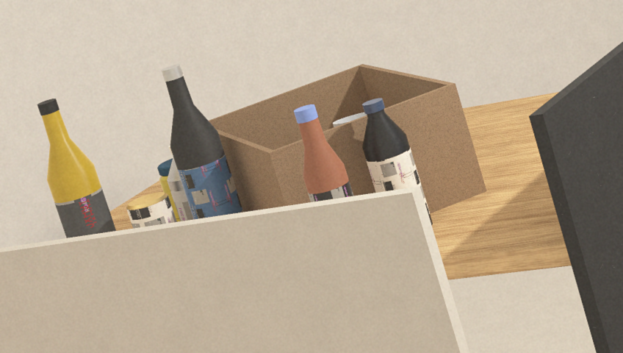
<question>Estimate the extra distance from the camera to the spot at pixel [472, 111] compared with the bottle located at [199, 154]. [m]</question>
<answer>0.5 m</answer>
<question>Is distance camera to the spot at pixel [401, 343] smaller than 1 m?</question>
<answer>No</answer>
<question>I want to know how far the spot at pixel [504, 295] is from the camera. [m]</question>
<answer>5.5 m</answer>
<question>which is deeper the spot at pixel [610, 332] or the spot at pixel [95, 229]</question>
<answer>The spot at pixel [95, 229]</answer>
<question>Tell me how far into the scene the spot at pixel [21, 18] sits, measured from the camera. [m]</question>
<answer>5.7 m</answer>
